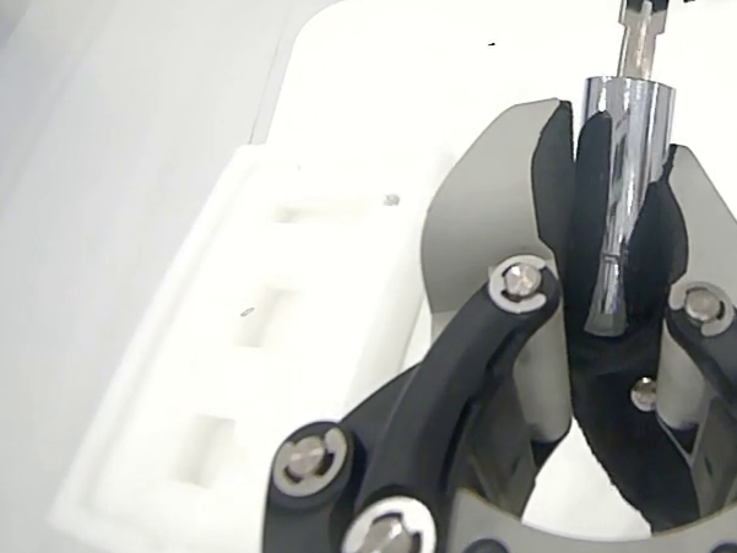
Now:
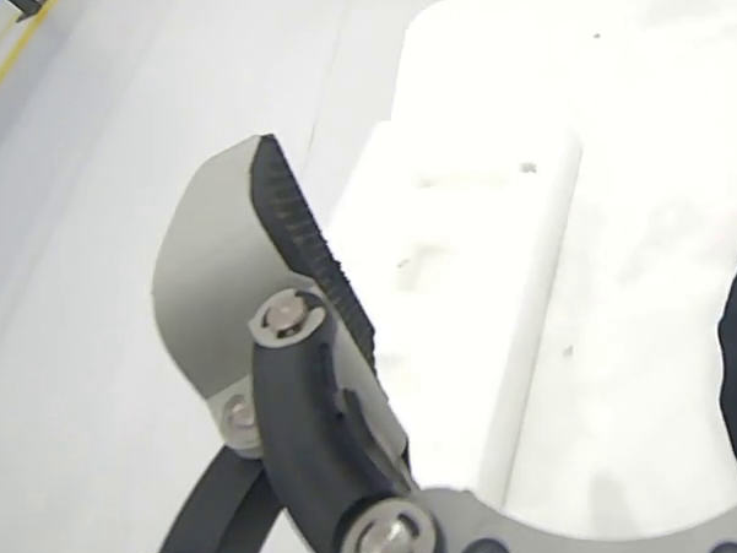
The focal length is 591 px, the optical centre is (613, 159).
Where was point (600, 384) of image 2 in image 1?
hidden
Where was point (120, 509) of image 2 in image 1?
[50, 528]
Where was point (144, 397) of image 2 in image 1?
[74, 412]
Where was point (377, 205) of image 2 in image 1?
[229, 240]
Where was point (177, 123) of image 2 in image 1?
[116, 122]
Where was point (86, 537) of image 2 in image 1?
out of view
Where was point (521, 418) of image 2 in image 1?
hidden
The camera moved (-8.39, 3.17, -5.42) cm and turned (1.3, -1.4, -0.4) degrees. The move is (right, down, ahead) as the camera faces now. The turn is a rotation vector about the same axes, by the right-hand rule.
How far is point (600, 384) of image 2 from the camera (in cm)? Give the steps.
In image 1: hidden, so can't triangulate
Estimated depth ≈ 41.0 cm
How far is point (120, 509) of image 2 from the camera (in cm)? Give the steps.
In image 1: (50, 528)
Lens distortion: too large to triangulate
Estimated depth ≈ 109.9 cm
